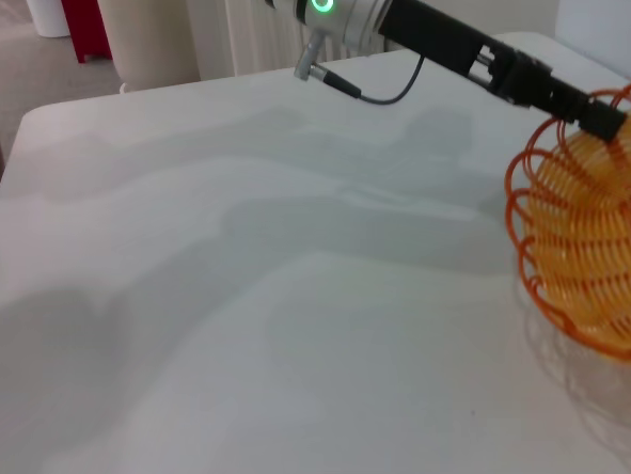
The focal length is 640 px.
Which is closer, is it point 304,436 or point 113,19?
point 304,436

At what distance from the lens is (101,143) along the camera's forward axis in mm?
592

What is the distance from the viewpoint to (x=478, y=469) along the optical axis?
0.913ft

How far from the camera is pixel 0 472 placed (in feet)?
0.979

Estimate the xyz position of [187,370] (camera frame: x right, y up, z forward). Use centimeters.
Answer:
(-6.7, -7.1, 34.2)

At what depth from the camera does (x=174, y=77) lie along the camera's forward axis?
183.8cm

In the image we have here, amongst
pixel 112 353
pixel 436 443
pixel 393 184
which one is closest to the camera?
pixel 436 443

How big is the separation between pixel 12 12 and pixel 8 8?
115mm

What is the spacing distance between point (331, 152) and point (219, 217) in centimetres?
12.4

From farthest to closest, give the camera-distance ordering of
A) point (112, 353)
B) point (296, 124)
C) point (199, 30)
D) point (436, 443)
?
point (199, 30), point (296, 124), point (112, 353), point (436, 443)

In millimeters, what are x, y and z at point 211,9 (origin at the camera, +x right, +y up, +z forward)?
(-262, 578, 1657)

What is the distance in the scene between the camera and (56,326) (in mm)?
382

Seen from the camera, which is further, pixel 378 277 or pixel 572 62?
pixel 572 62

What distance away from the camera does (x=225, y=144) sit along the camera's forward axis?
0.568 m

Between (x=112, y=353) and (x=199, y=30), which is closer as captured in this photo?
(x=112, y=353)

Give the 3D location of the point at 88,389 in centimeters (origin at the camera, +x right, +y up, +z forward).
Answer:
(-11.7, -7.9, 33.7)

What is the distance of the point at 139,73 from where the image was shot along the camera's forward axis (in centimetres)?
181.4

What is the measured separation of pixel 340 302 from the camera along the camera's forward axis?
1.239 feet

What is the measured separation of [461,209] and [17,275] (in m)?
0.300

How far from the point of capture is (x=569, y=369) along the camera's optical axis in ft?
1.050

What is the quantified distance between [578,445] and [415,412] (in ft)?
0.234

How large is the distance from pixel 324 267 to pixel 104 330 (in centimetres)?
13.5

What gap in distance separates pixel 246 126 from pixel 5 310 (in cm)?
27.6
